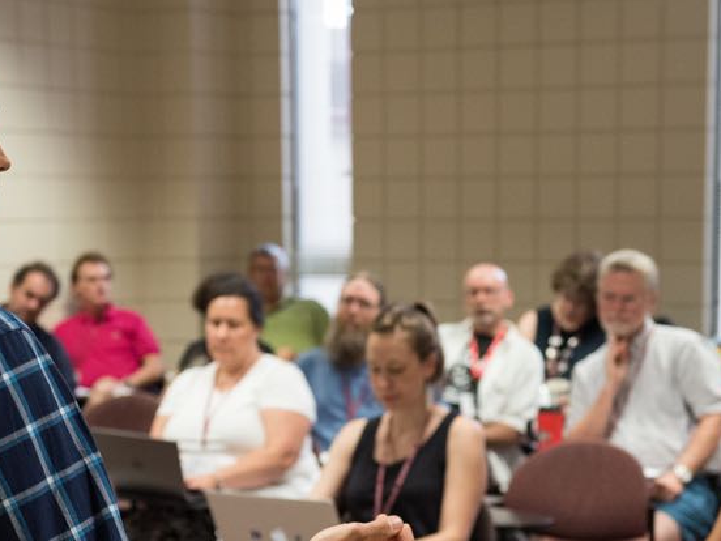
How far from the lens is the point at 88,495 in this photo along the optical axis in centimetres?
109

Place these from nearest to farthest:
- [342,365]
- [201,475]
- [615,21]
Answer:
[201,475] < [342,365] < [615,21]

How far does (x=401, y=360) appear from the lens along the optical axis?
3.56 m

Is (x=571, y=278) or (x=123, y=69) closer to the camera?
(x=571, y=278)

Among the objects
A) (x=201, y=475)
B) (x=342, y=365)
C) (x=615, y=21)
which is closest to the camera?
(x=201, y=475)

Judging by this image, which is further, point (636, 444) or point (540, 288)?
point (540, 288)

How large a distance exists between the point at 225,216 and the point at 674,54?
9.77 ft

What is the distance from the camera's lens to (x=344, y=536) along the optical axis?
122 centimetres

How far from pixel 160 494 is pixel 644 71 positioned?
13.6 ft

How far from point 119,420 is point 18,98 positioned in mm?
2723

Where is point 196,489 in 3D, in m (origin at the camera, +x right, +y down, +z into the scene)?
(-0.55, 0.73, 4.10)

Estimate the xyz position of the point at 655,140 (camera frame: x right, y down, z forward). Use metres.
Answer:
(1.66, -0.73, 6.93)

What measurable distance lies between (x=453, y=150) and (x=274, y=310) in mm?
1495

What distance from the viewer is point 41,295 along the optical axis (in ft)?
20.9

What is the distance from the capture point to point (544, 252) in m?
7.20

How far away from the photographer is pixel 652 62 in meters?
6.90

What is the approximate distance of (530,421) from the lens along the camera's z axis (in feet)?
16.7

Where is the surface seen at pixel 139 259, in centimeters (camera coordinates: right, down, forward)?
(-139, -7, 771)

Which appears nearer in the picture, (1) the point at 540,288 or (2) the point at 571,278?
(2) the point at 571,278

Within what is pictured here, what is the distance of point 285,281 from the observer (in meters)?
7.16

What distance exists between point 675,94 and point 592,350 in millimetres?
1993

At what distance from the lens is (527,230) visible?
725 centimetres

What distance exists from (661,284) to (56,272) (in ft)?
11.4
